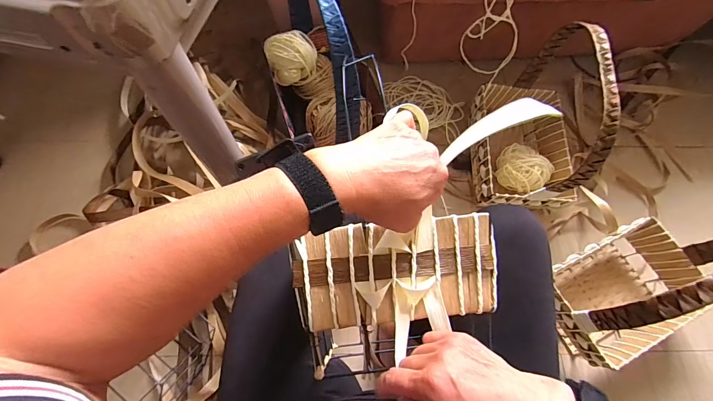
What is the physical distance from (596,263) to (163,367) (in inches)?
47.22

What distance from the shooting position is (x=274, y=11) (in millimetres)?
1170

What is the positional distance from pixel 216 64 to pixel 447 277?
1.128 metres

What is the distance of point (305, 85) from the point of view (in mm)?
1067

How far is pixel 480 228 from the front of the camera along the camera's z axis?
37.3 cm

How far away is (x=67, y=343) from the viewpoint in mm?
176

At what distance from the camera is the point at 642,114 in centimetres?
117.8

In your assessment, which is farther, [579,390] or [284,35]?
[284,35]

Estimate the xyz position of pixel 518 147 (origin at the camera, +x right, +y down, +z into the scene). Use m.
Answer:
(0.478, -0.157, 1.016)

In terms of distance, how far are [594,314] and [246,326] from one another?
0.682m

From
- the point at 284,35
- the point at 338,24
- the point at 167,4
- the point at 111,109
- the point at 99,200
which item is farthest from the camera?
the point at 111,109

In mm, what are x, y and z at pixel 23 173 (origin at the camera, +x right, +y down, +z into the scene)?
(-1007, -81, 1038)

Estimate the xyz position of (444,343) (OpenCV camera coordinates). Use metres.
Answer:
(0.078, 0.127, 0.304)

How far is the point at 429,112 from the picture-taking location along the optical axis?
1157 mm

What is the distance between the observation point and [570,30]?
0.822 meters

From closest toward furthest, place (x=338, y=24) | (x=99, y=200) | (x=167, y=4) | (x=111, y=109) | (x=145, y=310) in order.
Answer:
(x=145, y=310)
(x=167, y=4)
(x=338, y=24)
(x=99, y=200)
(x=111, y=109)

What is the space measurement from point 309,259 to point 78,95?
3.908 feet

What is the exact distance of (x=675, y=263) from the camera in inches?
35.30

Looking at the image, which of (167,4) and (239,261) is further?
(167,4)

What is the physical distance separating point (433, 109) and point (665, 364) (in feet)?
3.134

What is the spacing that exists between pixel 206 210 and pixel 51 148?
48.48 inches

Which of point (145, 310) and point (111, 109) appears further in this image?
point (111, 109)

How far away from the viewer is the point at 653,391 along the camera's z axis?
0.889 metres
